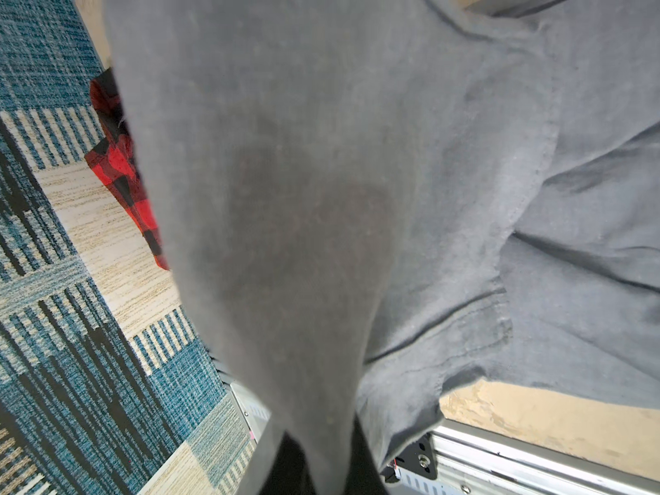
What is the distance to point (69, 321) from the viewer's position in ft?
1.24

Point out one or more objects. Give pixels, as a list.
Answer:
- grey shirt (285,213)

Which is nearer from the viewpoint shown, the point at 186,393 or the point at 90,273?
the point at 90,273

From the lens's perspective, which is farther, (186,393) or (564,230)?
(186,393)

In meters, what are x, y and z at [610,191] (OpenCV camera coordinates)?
(0.143, -0.027, 0.145)

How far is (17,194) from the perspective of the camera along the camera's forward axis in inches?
13.14

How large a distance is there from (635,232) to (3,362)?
1.956 feet

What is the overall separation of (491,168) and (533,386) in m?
0.18

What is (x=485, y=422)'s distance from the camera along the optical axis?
274 millimetres

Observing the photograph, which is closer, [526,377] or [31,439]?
[526,377]

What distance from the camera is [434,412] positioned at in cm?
20.8

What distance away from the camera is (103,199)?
0.41m

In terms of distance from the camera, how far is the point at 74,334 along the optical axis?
381mm

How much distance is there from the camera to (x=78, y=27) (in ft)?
1.26

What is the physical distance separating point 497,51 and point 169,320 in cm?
55.3

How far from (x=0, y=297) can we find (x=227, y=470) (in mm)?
489

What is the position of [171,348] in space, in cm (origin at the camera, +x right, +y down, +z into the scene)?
(-28.4, 16.9, 49.2)

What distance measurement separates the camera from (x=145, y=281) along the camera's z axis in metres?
0.46
